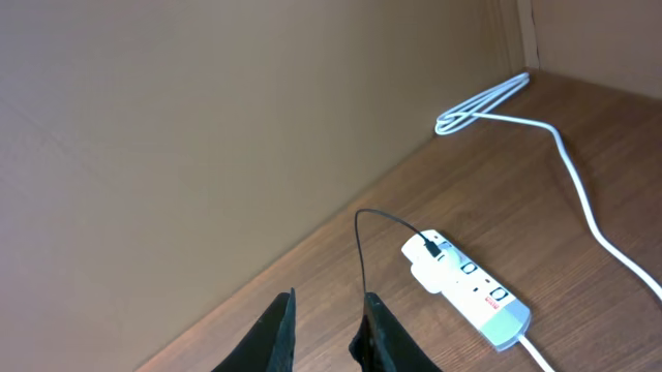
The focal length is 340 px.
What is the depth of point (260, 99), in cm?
55.2
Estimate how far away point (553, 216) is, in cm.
49.2
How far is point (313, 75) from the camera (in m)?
0.566
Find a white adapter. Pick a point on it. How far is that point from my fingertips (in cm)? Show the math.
Where the fingertips would meet: at (327, 308), depth ≈ 9.5 cm
White adapter: at (449, 274), depth ≈ 47.4 cm
Ahead = object depth − fingertip depth = 47.4 − 9.5 = 37.9 cm
Right of the fingertips ≈ 17.2 cm
Down from the fingertips ≈ 9.2 cm
Distance = √(ahead² + right² + down²) = √(37.9² + 17.2² + 9.2²) = 42.6 cm
